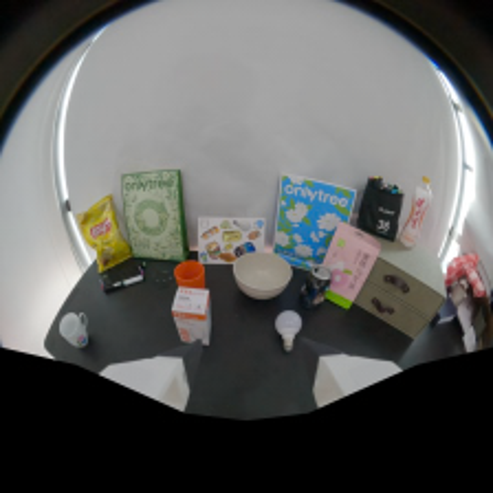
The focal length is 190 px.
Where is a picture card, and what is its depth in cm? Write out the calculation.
Pixel: (232, 238)
Edges: (199, 239), (263, 239)
Apparent size = 263 - 199 = 64 px
Real size ≈ 20.1 cm
Distance from the camera = focal length × real size / apparent size = 190 × 20.1 / 64 = 59.7 cm
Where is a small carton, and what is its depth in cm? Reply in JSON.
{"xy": [190, 313], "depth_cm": 30.7}
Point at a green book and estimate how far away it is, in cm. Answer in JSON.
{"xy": [152, 214], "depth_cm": 53.2}
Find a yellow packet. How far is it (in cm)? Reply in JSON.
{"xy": [102, 234], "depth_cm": 50.2}
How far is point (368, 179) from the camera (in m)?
0.457
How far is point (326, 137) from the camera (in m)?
0.440
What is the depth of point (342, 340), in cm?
38.4
